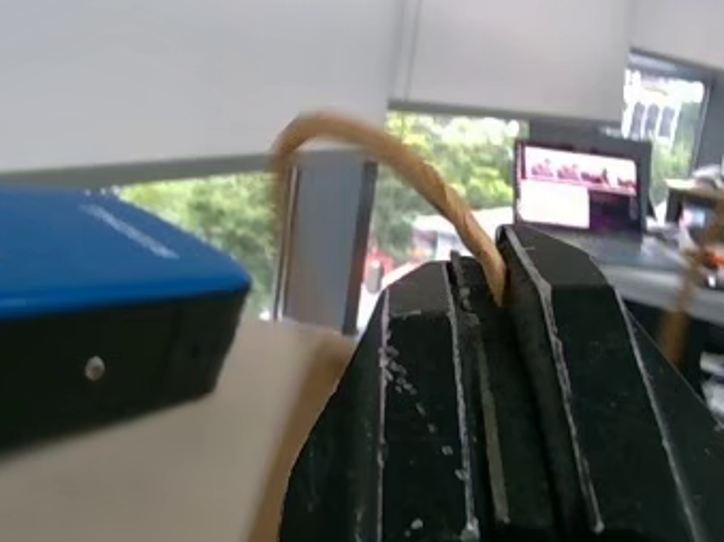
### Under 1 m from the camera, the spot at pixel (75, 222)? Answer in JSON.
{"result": true}

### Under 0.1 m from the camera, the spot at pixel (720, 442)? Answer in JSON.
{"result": true}

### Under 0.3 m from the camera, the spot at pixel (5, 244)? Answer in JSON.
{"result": false}

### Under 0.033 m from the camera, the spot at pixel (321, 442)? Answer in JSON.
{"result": false}

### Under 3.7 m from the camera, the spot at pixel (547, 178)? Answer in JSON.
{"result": true}

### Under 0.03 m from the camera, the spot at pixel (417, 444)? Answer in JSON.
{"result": false}

